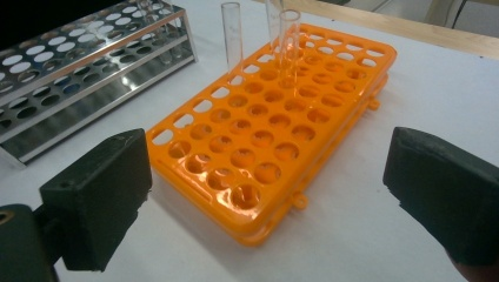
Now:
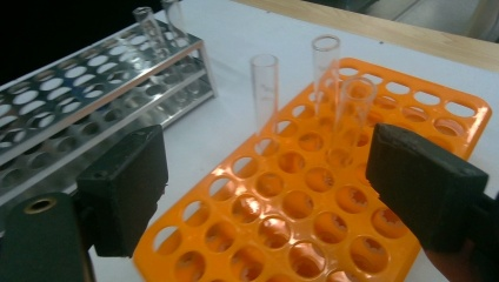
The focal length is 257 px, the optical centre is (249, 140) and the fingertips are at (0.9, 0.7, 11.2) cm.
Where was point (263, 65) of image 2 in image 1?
[230, 7]
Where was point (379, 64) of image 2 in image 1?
[323, 27]
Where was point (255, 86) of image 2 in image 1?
[225, 28]
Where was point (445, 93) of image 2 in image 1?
[366, 44]
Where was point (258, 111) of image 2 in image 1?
[229, 54]
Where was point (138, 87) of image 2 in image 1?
[129, 48]
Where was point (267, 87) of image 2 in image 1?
[234, 28]
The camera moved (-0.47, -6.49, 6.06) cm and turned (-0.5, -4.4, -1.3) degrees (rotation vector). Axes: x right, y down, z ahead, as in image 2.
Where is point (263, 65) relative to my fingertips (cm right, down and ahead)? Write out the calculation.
Match in image 1: (230, 7)
Lens distortion: small
Without the rotation = (230, 7) rotated by (0.5, 4.4, 1.3) degrees = (253, 4)
Parallax in y = 4 − 65 = -61 px
Pixels from centre = 4 − 140 = -136 px
Depth = (focal length × move down − pixels from centre × move ahead) ÷ parallax = (257 × (-6.49) − (-136) × 6.06) ÷ (-61) = (-1667.93 − (-824.16)) ÷ (-61) = -843.77 ÷ (-61) = 13.8 cm
Right of the camera = (x − centre x) × depth ÷ focal length = (263 − 249) × 13.8 ÷ 257 = 0.8 cm
Down from the camera = (y − centre y) × depth ÷ focal length = (65 − 140) × 13.8 ÷ 257 = -4.0 cm
Offset = (right, down, depth) − fingertips = (0.8, -4.0, 13.8) − (0.9, 0.7, 11.2) = (-0.1, -4.7, 2.6) cm
If I closed now, would that point be between the fingertips? no
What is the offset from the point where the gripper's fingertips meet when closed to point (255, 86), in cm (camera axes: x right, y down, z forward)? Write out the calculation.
Match in image 1: (225, 28)
Lens distortion: small
Without the rotation = (225, 28) rotated by (0.5, 4.4, 1.3) degrees = (247, 25)
Parallax in y = 25 − 86 = -61 px
Pixels from centre = 25 − 140 = -115 px
Depth = (focal length × move down − pixels from centre × move ahead) ÷ parallax = (257 × (-6.49) − (-115) × 6.06) ÷ (-61) = (-1667.93 − (-696.9)) ÷ (-61) = -971.03 ÷ (-61) = 15.9 cm
Right of the camera = (x − centre x) × depth ÷ focal length = (255 − 249) × 15.9 ÷ 257 = 0.4 cm
Down from the camera = (y − centre y) × depth ÷ focal length = (86 − 140) × 15.9 ÷ 257 = -3.3 cm
Offset = (right, down, depth) − fingertips = (0.4, -3.3, 15.9) − (0.9, 0.7, 11.2) = (-0.5, -4.0, 4.7) cm
If I closed now, would that point be between the fingertips? no
